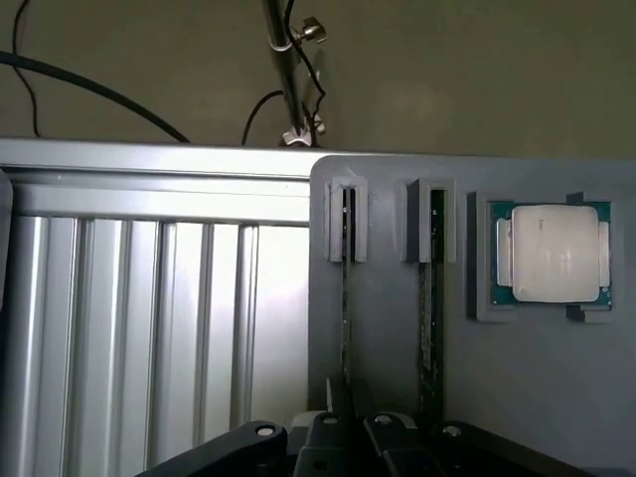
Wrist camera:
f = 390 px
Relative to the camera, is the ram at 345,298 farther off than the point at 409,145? No.
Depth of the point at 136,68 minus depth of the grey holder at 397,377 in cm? 87.9
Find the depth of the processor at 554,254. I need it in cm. 16.7
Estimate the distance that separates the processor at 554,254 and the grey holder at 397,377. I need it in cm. 8.6
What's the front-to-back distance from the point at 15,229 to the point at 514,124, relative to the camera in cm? 86.1
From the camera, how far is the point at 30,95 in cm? 105.3
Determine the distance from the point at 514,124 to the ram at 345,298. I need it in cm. 107.5
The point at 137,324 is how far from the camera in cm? 18.9
